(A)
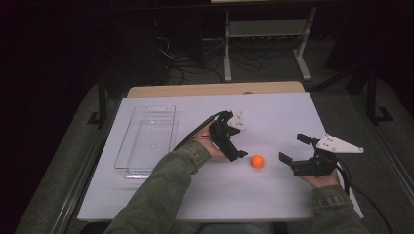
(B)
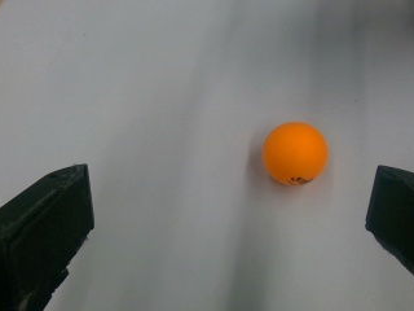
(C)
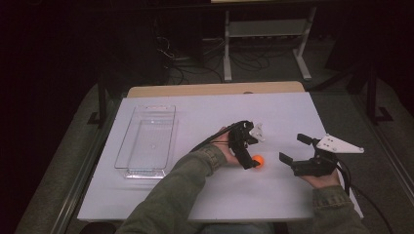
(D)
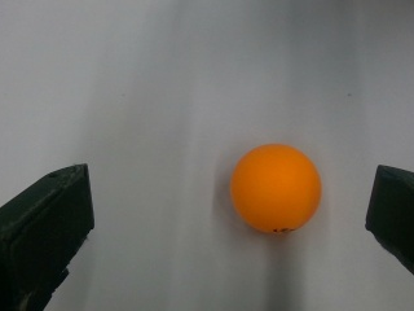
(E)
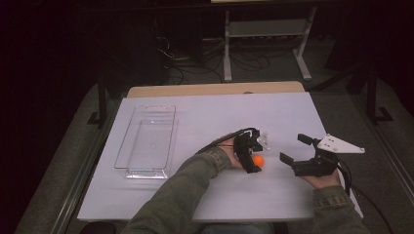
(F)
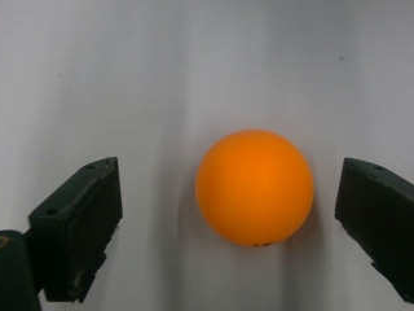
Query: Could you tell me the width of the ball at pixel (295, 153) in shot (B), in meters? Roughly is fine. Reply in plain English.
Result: The ball at pixel (295, 153) in shot (B) is approximately 0.04 m in width.
